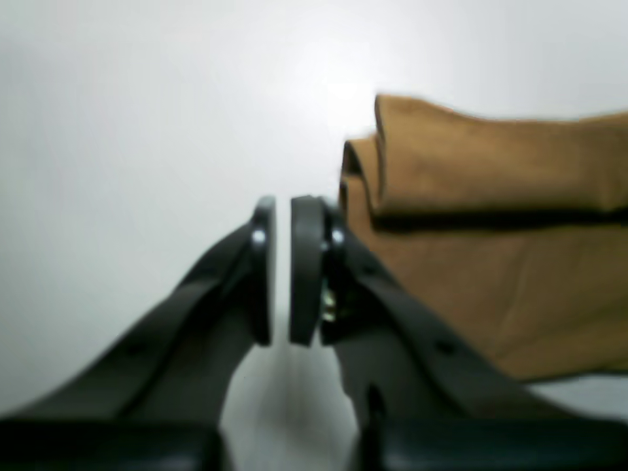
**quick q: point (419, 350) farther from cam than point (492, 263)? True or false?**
False.

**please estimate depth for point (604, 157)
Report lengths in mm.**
173 millimeters.

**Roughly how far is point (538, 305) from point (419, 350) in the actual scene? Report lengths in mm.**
141 millimeters.

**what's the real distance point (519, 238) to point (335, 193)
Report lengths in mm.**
91 millimeters.

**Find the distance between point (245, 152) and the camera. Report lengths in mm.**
194 millimeters.

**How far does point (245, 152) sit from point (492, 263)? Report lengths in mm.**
138 millimeters.

